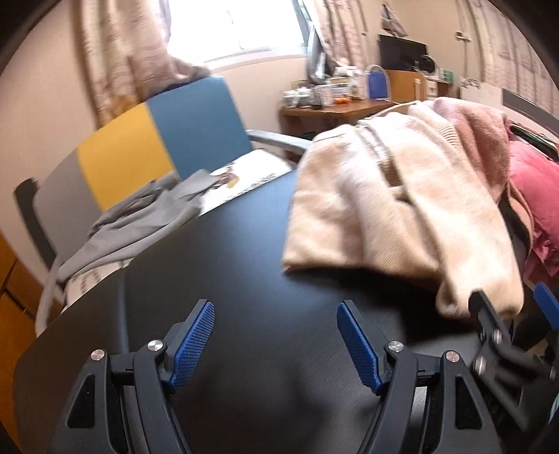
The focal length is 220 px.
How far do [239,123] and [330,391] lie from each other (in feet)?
3.345

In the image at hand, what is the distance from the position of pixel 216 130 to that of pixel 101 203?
0.605m

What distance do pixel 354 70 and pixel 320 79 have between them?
245mm

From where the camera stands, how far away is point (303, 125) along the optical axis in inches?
49.96

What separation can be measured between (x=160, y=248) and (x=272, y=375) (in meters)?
0.345

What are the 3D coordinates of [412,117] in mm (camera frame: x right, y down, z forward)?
(213, -196, 240)

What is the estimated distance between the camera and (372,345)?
0.070 metres

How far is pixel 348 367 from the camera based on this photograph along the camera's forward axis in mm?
181

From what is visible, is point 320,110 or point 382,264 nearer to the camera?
point 382,264

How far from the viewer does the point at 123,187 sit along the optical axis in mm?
730

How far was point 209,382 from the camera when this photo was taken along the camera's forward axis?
0.199 m

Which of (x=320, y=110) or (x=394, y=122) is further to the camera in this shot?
(x=320, y=110)

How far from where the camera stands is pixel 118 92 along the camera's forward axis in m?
0.598

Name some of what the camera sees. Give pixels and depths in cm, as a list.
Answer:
- black table [245,271]: 30.8 cm
- striped chair [158,139]: 73.6 cm

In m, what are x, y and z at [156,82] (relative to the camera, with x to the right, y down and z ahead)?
(-0.526, -0.720, 0.647)

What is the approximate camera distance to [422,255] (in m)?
0.164

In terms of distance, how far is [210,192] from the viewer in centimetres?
70.9

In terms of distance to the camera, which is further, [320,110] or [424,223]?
[320,110]
